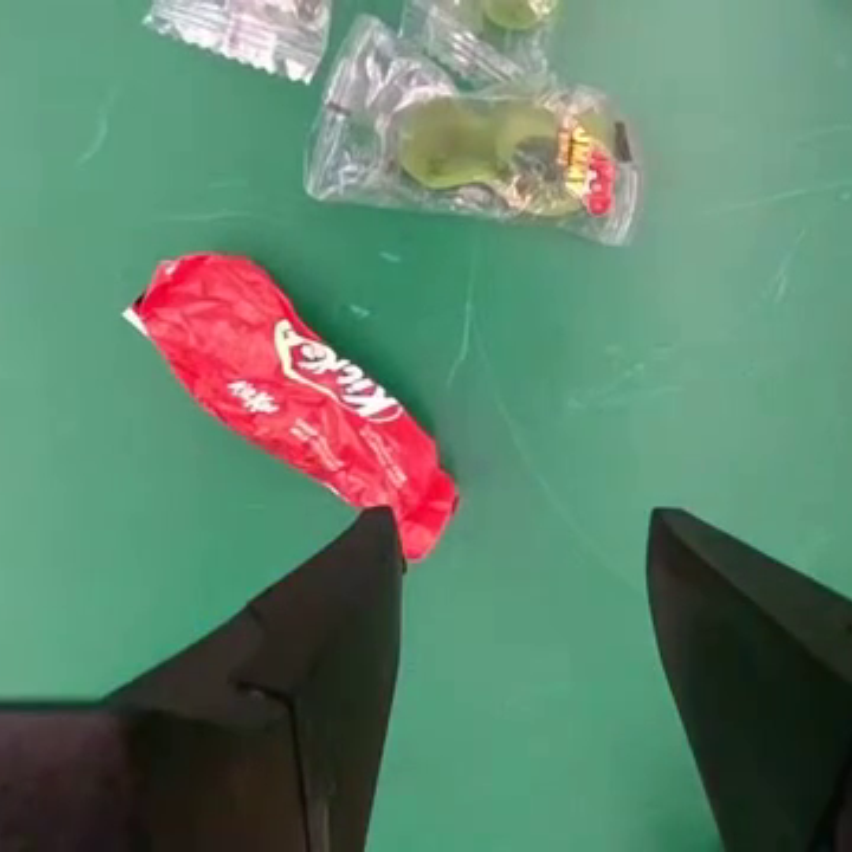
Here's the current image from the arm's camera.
breadth of the red candy at pixel x=292, y=391:
2.7 cm
depth at the red candy at pixel x=292, y=391:
16.7 cm
the red candy at pixel x=292, y=391 measured length:
8.6 cm
